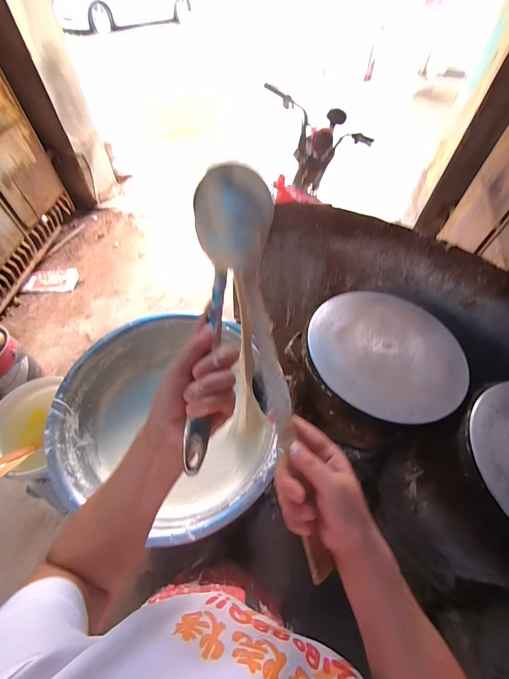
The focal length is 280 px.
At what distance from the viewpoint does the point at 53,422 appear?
0.648 meters

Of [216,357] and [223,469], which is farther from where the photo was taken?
[223,469]

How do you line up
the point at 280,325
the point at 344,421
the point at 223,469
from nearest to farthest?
the point at 344,421 → the point at 223,469 → the point at 280,325

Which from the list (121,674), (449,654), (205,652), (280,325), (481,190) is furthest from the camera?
(481,190)

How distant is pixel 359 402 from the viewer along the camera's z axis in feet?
1.975

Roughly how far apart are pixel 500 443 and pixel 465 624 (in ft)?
2.138

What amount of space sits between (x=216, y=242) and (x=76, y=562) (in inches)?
13.76

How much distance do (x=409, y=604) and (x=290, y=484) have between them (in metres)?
0.155

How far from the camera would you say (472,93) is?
1732 millimetres

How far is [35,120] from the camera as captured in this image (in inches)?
76.31

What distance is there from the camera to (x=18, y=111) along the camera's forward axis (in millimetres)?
1807

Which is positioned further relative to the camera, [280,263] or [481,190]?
[481,190]

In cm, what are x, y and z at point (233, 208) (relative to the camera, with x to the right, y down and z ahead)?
(-2.4, -15.1, 32.4)

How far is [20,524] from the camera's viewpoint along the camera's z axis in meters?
1.357

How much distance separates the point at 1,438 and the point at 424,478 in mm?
1163

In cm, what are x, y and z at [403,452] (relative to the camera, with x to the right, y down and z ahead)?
(45.0, 34.2, 85.0)

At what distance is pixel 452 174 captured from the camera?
185.4cm

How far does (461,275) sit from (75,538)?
0.987 metres

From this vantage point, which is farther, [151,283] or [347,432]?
[151,283]

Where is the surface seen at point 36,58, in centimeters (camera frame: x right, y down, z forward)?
(-137.9, -177.9, 177.9)

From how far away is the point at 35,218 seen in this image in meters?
2.024

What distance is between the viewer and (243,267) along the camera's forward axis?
12.49 inches

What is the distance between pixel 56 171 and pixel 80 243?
532mm
